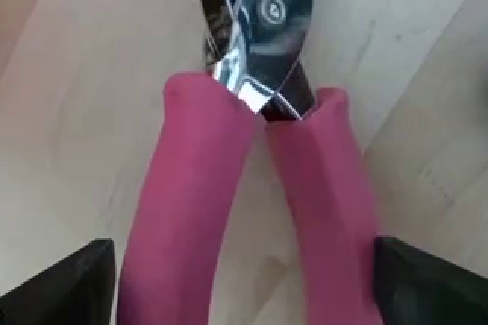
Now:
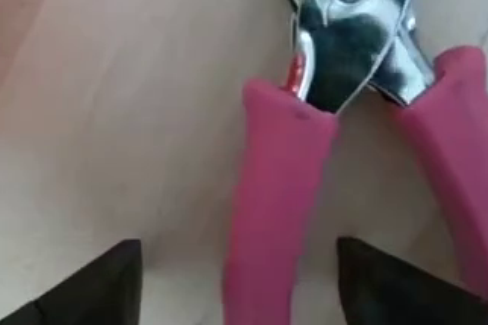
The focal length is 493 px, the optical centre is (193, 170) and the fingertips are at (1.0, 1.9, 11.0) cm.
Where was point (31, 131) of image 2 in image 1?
[15, 132]
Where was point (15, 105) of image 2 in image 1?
[4, 112]
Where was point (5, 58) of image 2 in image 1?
out of view
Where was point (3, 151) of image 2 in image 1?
out of view
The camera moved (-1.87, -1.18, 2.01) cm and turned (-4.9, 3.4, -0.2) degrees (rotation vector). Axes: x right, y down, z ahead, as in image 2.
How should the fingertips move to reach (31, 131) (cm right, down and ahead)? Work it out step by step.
Match in image 1: (15, 132)
Lens distortion: small
Without the rotation = (15, 132) rotated by (4.9, -3.4, 0.2) degrees = (-21, 87)
Parallax in x = -21 − 31 = -52 px
Pixels from centre = -21 − 193 = -214 px
Depth = (focal length × move right − pixels from centre × move ahead) / parallax = (493 × (-1.87) − (-214) × 2.01) / (-52) = (-921.91 − (-430.14)) / (-52) = -491.77 / (-52) = 9.5 cm
Right of the camera = (x − centre x) × depth / focal length = (31 − 193) × 9.5 / 493 = -3.1 cm
Down from the camera = (y − centre y) × depth / focal length = (131 − 170) × 9.5 / 493 = -0.8 cm
Offset = (right, down, depth) − fingertips = (-3.1, -0.8, 9.5) − (1.0, 1.9, 11.0) = (-4.1, -2.7, -1.5) cm
Between the fingers? no
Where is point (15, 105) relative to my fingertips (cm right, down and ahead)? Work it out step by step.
Match in image 1: (4, 112)
Lens distortion: small
Without the rotation = (4, 112) rotated by (4.9, -3.4, 0.2) degrees = (-33, 66)
Parallax in x = -33 − 15 = -48 px
Pixels from centre = -33 − 193 = -226 px
Depth = (focal length × move right − pixels from centre × move ahead) / parallax = (493 × (-1.87) − (-226) × 2.01) / (-48) = (-921.91 − (-454.26)) / (-48) = -467.65 / (-48) = 9.7 cm
Right of the camera = (x − centre x) × depth / focal length = (15 − 193) × 9.7 / 493 = -3.5 cm
Down from the camera = (y − centre y) × depth / focal length = (105 − 170) × 9.7 / 493 = -1.3 cm
Offset = (right, down, depth) − fingertips = (-3.5, -1.3, 9.7) − (1.0, 1.9, 11.0) = (-4.5, -3.2, -1.3) cm
Between the fingers? no
